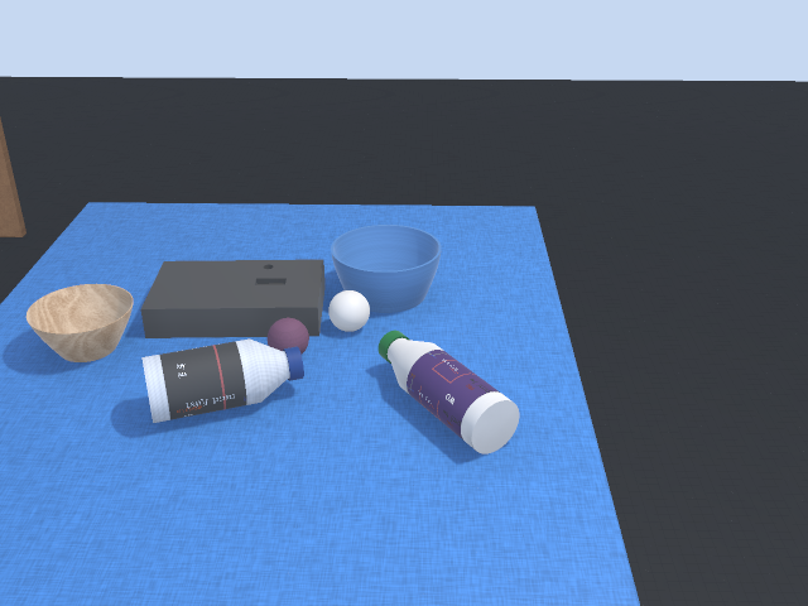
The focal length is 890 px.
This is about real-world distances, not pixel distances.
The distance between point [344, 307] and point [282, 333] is 7.7 cm.
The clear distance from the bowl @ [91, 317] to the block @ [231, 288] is 0.9 cm.
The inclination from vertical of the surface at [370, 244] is 14 degrees.
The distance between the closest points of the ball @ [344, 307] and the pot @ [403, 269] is 1.0 cm.
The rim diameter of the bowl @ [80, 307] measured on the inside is 9.9 cm.
